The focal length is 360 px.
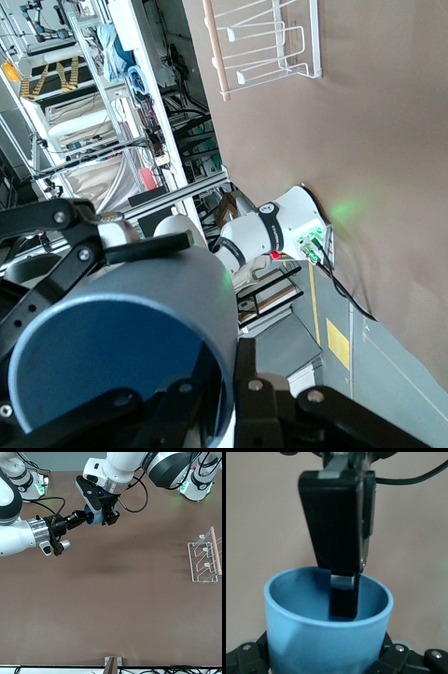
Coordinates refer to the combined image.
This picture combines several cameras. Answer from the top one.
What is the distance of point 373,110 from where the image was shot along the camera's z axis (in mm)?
595

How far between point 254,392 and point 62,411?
0.304 feet

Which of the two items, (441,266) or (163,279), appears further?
(441,266)

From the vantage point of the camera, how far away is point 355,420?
9.4cm

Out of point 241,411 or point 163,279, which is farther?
point 163,279

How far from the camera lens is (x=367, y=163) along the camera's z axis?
0.669 meters

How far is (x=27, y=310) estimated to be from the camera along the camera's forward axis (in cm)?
20.1

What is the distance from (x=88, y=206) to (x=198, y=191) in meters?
1.480

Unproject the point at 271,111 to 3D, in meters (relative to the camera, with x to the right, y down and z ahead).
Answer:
(0.127, -0.301, 0.961)

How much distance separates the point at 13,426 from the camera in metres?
0.206

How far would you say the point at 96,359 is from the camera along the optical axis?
17.5 cm

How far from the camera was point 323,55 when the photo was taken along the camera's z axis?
0.664m

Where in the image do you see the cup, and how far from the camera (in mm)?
[110, 346], 181 mm

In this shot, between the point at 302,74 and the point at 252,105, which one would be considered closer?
the point at 302,74

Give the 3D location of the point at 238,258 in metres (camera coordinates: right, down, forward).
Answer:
(0.038, 0.086, 0.908)

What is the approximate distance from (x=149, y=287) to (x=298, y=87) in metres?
0.755

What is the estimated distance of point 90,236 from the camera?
209mm

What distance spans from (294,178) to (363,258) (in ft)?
0.984
